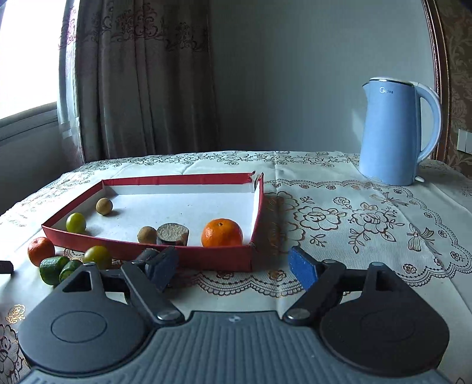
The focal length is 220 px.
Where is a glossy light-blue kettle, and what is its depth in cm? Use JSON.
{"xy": [395, 133], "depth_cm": 35.4}
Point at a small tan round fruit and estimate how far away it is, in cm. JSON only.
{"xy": [147, 234], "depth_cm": 24.3}
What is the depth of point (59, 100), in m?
0.654
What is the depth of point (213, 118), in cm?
132.7
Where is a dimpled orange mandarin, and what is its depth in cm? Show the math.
Location: (222, 233)
Edge pixels: (201, 233), (242, 232)
Size in the image = √((242 − 201)² + (233 − 232)²) = 41 px
Actual size ≈ 4.2 cm
Depth = focal length × actual size / size in the image = 220 × 4.2 / 41 = 22.5 cm
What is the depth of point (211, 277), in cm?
20.9
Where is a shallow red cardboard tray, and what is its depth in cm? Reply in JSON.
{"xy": [206, 258], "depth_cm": 20.7}
